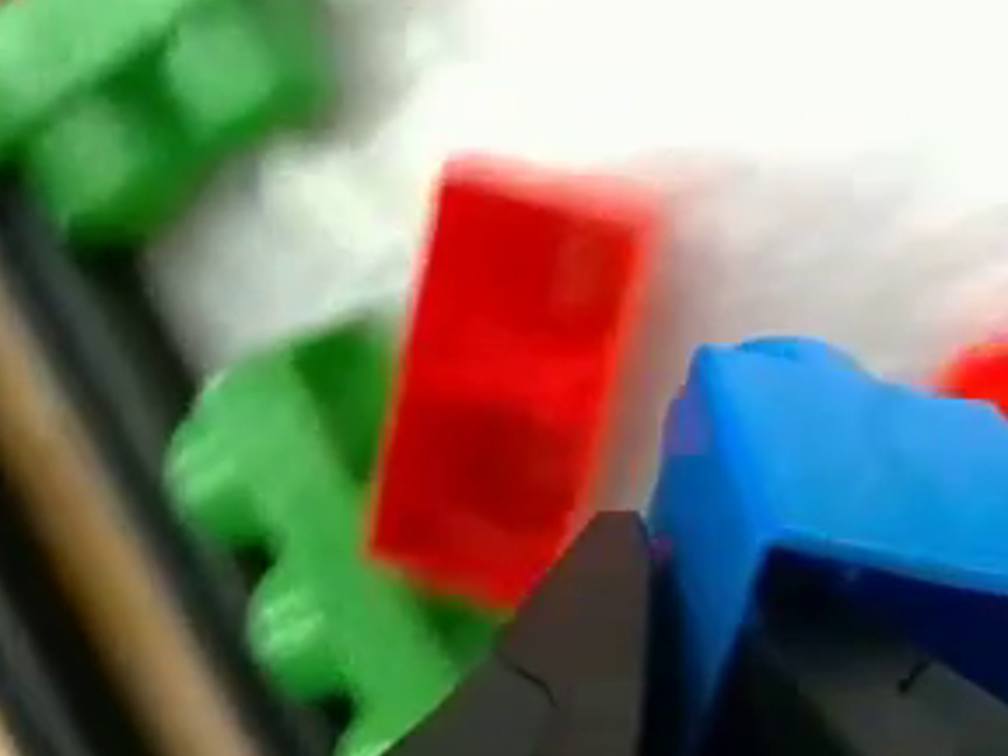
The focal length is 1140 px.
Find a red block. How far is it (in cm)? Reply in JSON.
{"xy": [530, 292], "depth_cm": 17.2}
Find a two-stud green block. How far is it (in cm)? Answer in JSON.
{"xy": [141, 61], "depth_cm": 18.5}
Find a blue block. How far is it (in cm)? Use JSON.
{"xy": [862, 481], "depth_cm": 8.6}
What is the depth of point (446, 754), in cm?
6.2
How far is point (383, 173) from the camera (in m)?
0.21
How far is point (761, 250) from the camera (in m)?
0.19
